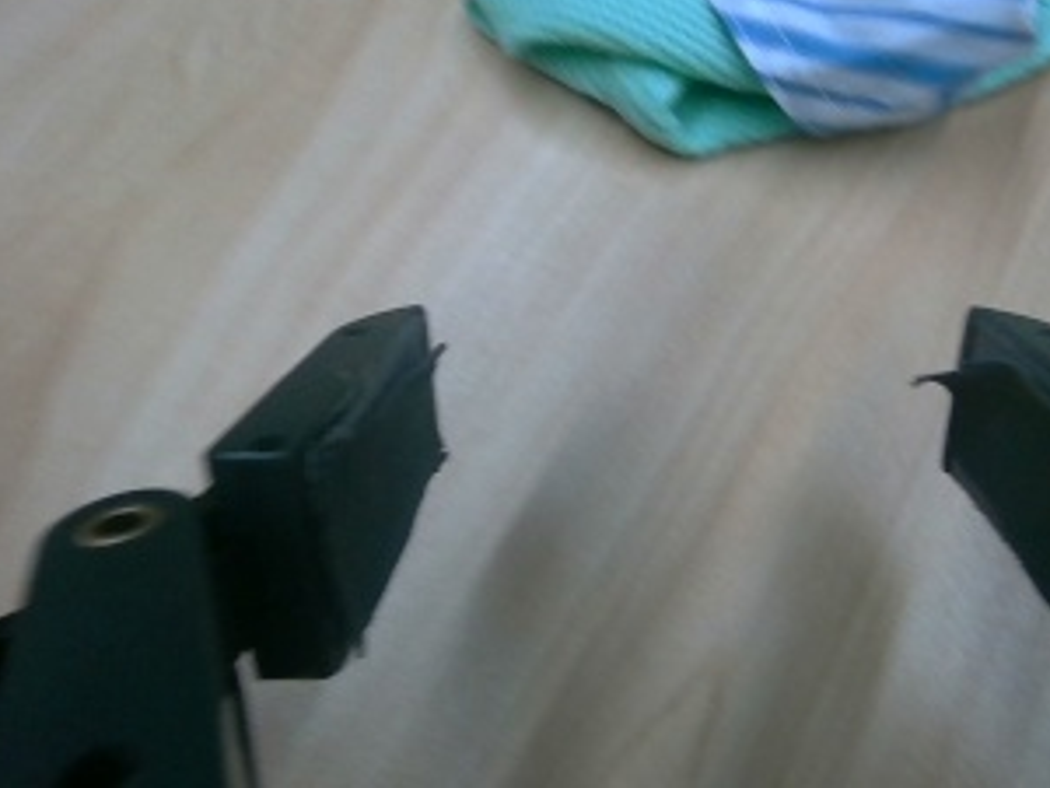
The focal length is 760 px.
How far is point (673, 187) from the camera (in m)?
0.148
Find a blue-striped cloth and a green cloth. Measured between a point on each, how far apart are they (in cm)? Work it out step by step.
Blue-striped cloth: pixel (873, 26), depth ≈ 13.8 cm
Green cloth: pixel (596, 12), depth ≈ 14.2 cm
Gap in the image plane ≈ 5.1 cm
Depth gap = 14.2 − 13.8 = 0.4 cm
Total distance = √(gap in the image plane² + depth gap²) = √(5.1² + 0.4²) = 5.1 cm
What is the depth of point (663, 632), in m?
0.113
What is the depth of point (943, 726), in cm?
10.7
